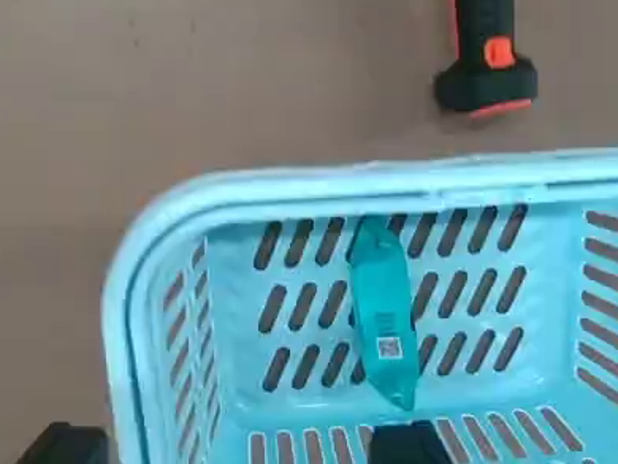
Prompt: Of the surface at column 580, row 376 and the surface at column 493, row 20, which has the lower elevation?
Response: the surface at column 580, row 376

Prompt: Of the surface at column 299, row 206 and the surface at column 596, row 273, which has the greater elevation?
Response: the surface at column 299, row 206

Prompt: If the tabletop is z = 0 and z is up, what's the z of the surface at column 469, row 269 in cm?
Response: 0.0 cm

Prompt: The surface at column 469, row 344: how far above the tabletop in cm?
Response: 0.0 cm

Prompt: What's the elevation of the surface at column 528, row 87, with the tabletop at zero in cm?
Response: 7.2 cm

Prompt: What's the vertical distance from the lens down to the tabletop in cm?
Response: 41.9 cm

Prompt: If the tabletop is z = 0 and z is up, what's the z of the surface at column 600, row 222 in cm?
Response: 3.5 cm

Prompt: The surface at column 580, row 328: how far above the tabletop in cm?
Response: 2.3 cm

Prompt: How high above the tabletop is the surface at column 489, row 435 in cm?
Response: 4.4 cm

